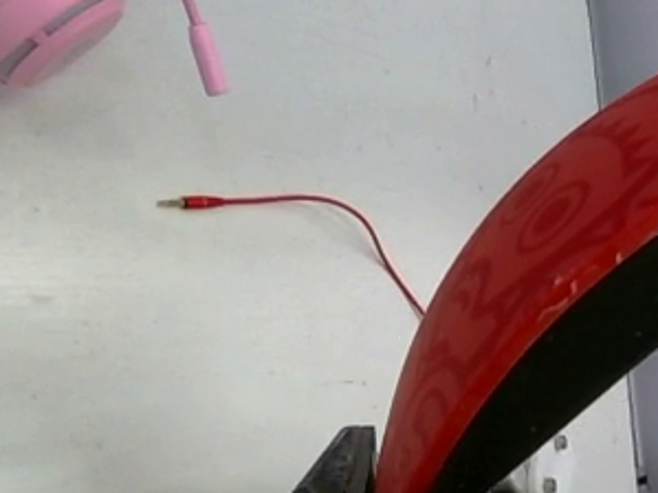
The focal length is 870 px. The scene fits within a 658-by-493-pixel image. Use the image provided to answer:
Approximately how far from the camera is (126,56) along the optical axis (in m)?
0.501

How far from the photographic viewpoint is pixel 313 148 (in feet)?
1.894

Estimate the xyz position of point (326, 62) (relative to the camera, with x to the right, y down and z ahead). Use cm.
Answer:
(0.0, -12.1, 59.8)

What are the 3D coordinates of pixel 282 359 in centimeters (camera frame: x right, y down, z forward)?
(-2.7, 7.0, 53.1)

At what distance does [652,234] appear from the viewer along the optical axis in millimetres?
76

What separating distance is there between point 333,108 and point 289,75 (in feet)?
0.126

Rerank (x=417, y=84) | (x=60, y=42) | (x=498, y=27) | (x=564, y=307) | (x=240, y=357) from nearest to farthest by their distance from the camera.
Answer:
(x=564, y=307) → (x=60, y=42) → (x=240, y=357) → (x=417, y=84) → (x=498, y=27)

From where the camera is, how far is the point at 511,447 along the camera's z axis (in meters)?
0.088

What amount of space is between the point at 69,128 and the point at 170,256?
83 millimetres

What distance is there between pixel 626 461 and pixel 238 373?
1.428ft

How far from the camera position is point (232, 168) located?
20.99 inches

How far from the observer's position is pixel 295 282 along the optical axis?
548 mm

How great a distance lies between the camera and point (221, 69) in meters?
0.418

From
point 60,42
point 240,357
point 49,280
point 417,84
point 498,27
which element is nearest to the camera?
point 60,42

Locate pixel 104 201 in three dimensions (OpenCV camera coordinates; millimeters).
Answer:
(-116, -22, 476)

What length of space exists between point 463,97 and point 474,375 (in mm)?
625

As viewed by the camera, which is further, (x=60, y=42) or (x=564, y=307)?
(x=60, y=42)

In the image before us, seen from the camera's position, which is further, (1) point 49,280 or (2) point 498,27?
(2) point 498,27

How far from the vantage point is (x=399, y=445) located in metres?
0.096

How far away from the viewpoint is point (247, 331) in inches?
20.43

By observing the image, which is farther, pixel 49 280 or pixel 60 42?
pixel 49 280

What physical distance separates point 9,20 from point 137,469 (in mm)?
225

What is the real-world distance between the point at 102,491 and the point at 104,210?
146mm
